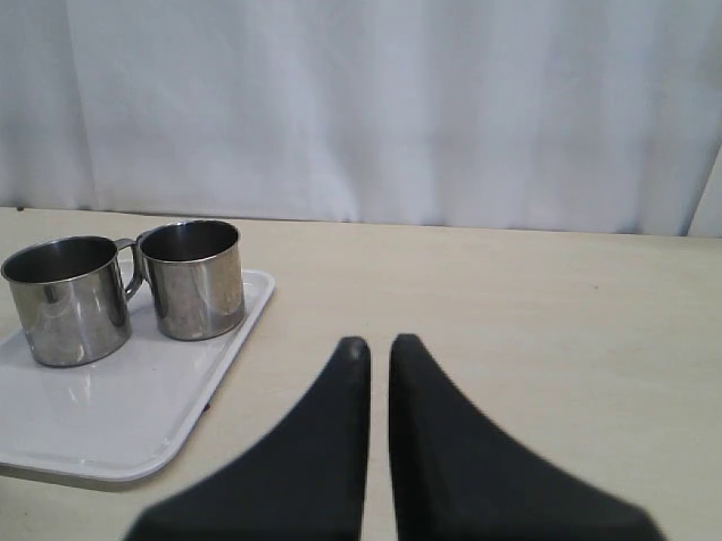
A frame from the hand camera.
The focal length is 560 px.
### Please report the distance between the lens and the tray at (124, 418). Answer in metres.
0.422 m

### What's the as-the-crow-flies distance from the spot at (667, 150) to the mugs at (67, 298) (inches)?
25.9 in

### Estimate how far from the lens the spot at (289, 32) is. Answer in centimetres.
64.0 cm

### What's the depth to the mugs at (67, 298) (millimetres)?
444 mm

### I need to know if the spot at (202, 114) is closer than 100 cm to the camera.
Yes

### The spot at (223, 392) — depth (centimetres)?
44.8 cm

